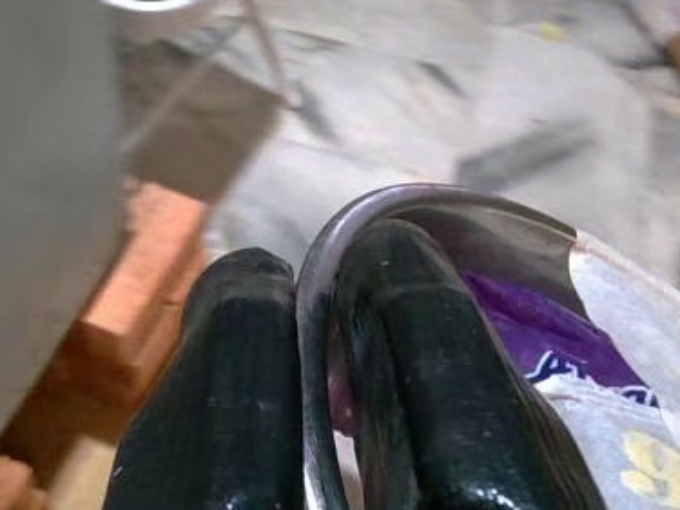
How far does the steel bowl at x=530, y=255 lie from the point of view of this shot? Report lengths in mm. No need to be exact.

It's 169 mm away.

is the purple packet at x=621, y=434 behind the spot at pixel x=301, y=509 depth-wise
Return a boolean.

True

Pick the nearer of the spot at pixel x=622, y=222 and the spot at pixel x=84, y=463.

the spot at pixel x=84, y=463

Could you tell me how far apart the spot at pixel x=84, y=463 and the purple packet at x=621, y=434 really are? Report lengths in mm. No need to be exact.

The distance is about 803 mm.

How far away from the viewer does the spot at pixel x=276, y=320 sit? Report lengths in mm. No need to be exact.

73 mm, roughly.

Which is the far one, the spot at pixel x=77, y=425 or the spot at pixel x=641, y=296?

It would be the spot at pixel x=77, y=425.

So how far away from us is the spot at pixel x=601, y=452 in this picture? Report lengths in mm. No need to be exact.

131 mm or so.

